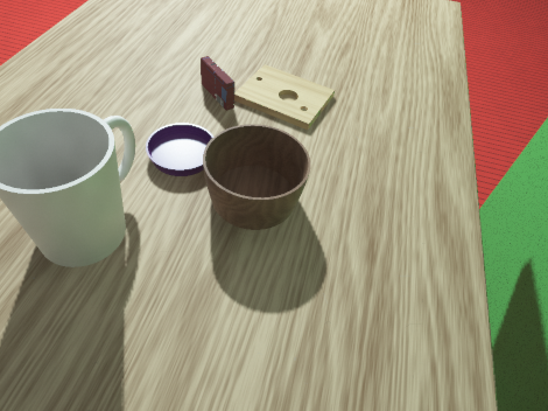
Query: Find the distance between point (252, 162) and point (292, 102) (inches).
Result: 5 inches.
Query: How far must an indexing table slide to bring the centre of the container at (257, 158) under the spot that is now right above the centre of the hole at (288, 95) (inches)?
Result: 7 inches.
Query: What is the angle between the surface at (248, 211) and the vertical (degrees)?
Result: 7°.
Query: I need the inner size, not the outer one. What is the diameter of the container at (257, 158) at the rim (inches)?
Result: 4 inches.
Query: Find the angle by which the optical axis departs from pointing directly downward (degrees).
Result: 41°.
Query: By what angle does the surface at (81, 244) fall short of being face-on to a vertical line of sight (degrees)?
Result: 85°.
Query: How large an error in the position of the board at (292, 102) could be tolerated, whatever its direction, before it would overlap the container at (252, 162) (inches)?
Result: 3 inches.
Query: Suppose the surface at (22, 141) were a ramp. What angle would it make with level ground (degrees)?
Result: 85°.
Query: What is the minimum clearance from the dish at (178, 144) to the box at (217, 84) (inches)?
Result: 2 inches.
